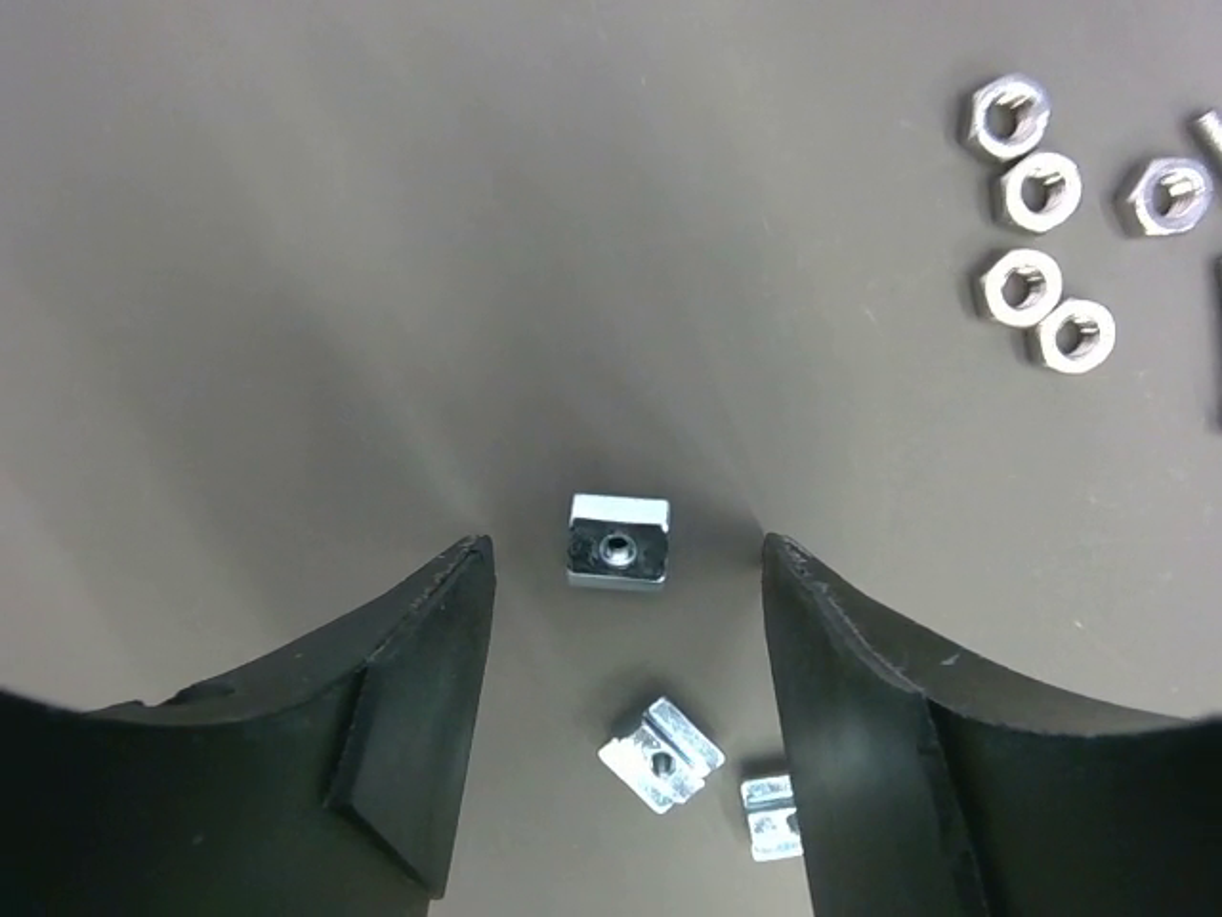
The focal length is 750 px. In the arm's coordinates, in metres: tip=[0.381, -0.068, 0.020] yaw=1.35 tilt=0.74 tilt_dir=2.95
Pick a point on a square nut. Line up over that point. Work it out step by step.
Square nut: at (621, 537)
Going straight down, the gripper lands at: (625, 555)
Error right in the image ≈ -0.001 m
Error up in the image ≈ 0.004 m
Image right, in the arm's axes = (cos(yaw), sin(yaw)) = (cos(1.35), sin(1.35)) = (0.219, 0.976)
Image up, in the arm's axes = (-sin(yaw), cos(yaw)) = (-0.976, 0.219)
Move = error right · image right + error up · image up = -0.001 · (0.219, 0.976) + 0.004 · (-0.976, 0.219) = (-0.004, 0.000) m
Goal = tip + move = (0.381, -0.068) + (-0.004, 0.000) = (0.377, -0.068) m
Distance to move = √((-0.004)² + 0.000²) = 0.004 m
Already lined up (within 0.02 m)? 0.004 < 0.02, so yes
